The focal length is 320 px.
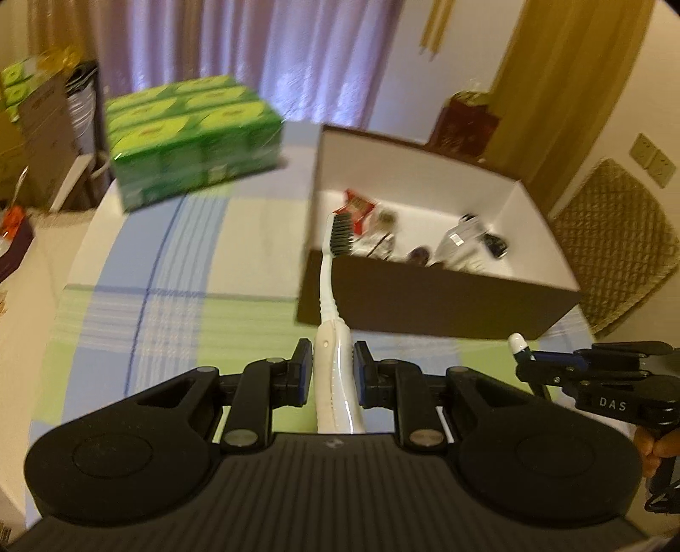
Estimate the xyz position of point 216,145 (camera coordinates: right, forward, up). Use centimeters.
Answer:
(-16.3, 39.6, 17.4)

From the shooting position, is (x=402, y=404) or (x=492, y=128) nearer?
(x=402, y=404)

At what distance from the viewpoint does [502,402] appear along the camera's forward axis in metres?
0.075

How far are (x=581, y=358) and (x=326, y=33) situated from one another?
1467mm

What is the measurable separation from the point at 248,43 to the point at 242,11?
16.7cm

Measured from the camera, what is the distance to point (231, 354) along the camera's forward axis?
297mm

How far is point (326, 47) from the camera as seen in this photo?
1167 mm

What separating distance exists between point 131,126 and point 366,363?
457mm

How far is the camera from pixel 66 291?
0.284m

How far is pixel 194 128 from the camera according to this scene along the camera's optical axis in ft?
1.232

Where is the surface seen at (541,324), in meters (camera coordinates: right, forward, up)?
(0.269, 0.344, -0.069)

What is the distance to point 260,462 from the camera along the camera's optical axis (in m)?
0.052

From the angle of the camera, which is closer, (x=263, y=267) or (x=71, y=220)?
(x=263, y=267)

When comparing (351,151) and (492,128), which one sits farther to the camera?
(492,128)

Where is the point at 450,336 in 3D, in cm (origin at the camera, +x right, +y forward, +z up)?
(13.9, 35.7, -7.8)

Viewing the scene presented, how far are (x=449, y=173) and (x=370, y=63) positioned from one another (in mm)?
1129

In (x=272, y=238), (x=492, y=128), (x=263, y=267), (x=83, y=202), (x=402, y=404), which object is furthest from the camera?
(x=83, y=202)

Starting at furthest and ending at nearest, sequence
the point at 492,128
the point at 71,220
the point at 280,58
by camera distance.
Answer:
the point at 280,58, the point at 71,220, the point at 492,128

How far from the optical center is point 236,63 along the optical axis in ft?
3.782

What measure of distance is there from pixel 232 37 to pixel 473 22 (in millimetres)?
991

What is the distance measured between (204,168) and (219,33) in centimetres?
110.4

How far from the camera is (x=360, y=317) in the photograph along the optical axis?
0.324m

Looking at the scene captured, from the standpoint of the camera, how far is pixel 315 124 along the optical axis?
64.3 cm
